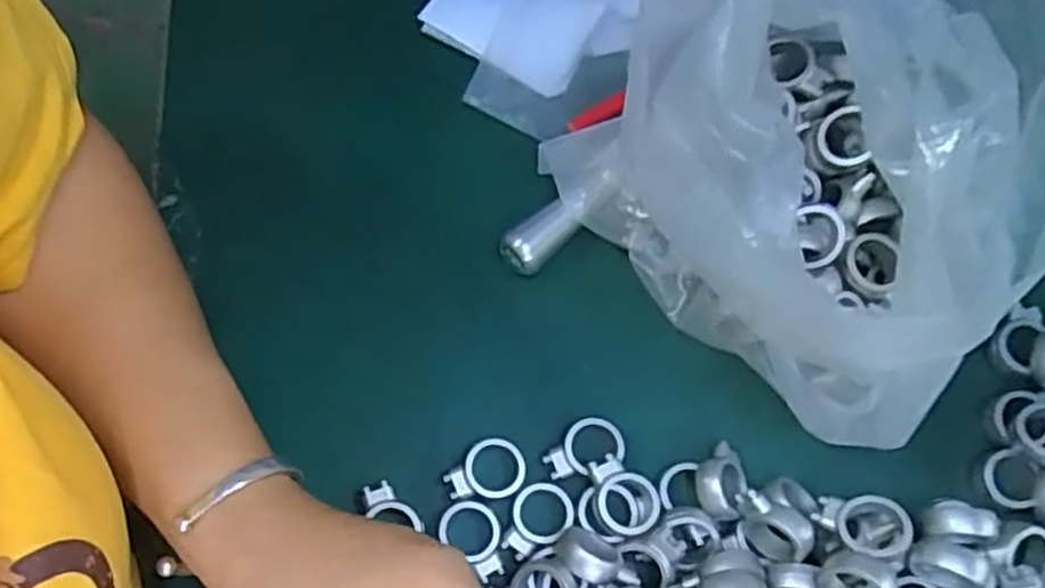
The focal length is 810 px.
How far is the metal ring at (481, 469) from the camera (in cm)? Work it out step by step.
Endpoints: (446, 475), (526, 475)
Physical span: about 3.4 cm
Span in pixels = 526 - 446 = 80 px
Distance = focal length * physical span / span in pixels = 810 * 3.4 / 80 = 34.4 cm
